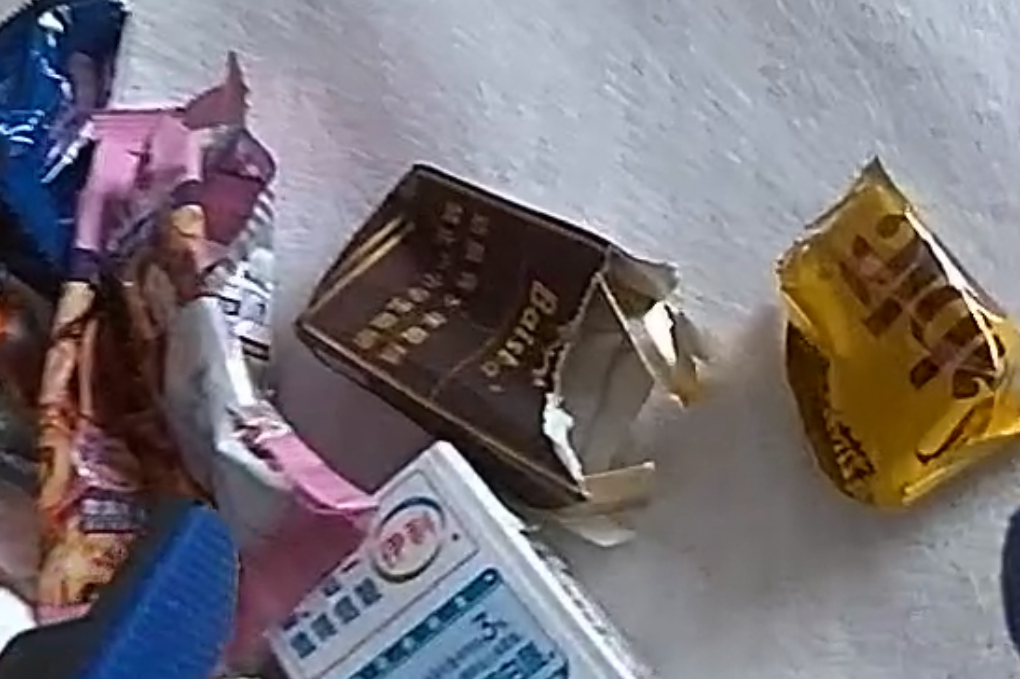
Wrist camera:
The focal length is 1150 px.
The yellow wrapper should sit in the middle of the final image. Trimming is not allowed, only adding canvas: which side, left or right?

right

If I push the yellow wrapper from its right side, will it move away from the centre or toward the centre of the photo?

toward the centre

